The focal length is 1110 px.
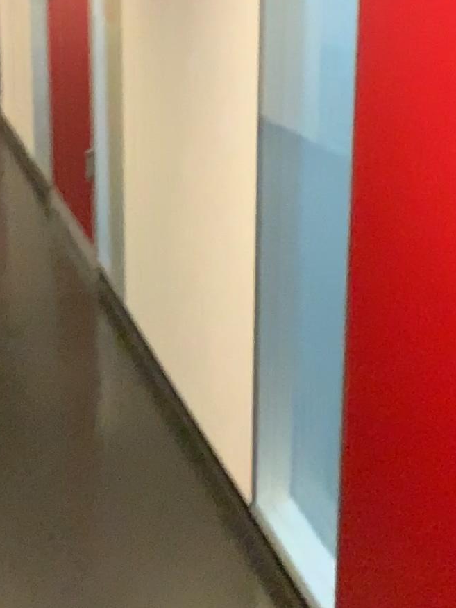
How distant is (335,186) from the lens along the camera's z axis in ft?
6.93

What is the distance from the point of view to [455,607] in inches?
63.7

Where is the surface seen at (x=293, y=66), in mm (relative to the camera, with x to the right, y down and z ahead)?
(134, -474, 2179)

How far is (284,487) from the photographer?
251 centimetres

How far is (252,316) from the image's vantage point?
2.44m

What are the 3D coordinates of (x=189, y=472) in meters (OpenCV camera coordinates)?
(-0.10, 0.42, 2.87)

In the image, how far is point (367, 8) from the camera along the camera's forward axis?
167 centimetres

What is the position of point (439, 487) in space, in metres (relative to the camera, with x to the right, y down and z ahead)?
(0.30, 0.26, 1.62)

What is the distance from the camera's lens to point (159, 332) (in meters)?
3.06

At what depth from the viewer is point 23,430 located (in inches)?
120

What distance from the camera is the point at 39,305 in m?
3.92

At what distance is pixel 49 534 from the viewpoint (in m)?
2.59
